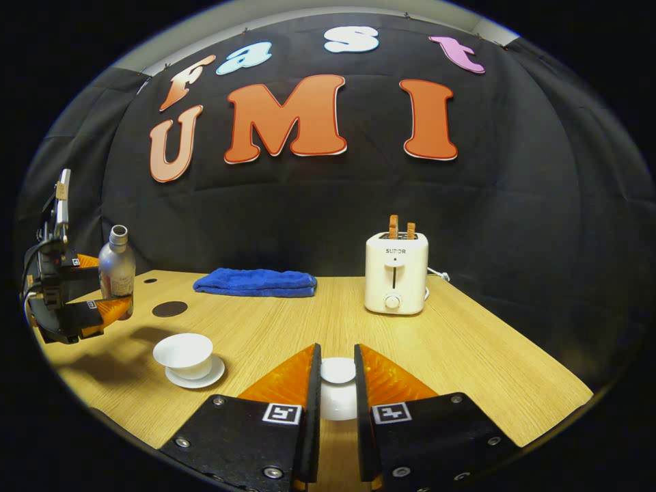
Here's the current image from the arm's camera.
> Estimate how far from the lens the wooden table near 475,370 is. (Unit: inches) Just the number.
7.9
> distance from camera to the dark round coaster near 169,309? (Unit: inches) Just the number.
17.0
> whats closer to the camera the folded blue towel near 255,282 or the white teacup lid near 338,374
white teacup lid
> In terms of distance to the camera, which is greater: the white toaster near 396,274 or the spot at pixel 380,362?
white toaster near 396,274
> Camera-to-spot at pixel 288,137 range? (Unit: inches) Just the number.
22.4
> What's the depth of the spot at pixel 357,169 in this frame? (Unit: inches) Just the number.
22.6
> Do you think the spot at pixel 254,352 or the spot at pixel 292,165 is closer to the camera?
spot at pixel 254,352
